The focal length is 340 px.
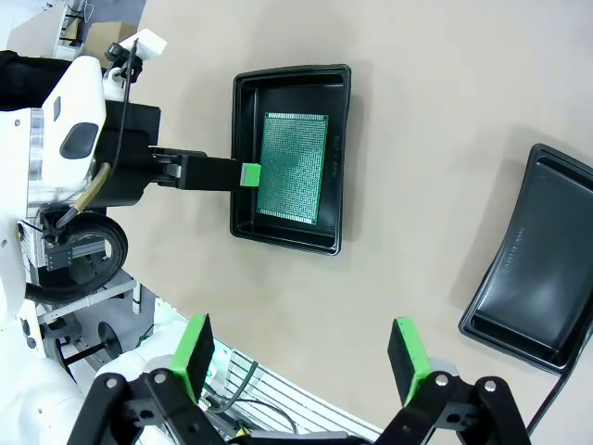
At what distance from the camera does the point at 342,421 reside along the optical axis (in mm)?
564

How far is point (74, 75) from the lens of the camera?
0.165 m

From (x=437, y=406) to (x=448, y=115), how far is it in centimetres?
27.9

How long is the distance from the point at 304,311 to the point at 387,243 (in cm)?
13.5

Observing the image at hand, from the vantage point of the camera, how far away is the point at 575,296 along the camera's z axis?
245 mm

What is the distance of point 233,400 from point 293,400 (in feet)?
0.407

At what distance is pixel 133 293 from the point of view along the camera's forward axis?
2024 millimetres

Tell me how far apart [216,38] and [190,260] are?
0.317 metres

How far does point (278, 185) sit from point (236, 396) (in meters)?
0.461

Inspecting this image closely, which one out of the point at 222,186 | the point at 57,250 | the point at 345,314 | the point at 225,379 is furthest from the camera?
the point at 57,250

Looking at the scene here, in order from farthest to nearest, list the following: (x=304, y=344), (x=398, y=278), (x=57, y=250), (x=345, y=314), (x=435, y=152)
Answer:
1. (x=57, y=250)
2. (x=304, y=344)
3. (x=345, y=314)
4. (x=398, y=278)
5. (x=435, y=152)

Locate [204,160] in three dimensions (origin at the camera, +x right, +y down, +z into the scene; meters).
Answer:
(-0.074, -0.055, 0.251)

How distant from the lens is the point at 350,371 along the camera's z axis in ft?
1.249

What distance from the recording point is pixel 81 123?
16.4 centimetres

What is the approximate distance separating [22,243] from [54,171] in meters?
1.661

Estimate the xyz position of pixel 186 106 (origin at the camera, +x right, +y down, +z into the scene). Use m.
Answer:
(-0.155, -0.175, 0.425)

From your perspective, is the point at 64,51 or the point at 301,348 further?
the point at 64,51

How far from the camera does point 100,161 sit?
211 mm

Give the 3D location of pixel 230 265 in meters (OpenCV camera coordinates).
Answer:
(-0.090, 0.046, 0.435)

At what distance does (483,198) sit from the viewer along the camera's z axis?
283mm

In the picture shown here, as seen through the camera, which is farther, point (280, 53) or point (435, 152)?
point (280, 53)

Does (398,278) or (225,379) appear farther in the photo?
(225,379)

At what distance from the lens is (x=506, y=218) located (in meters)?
0.274
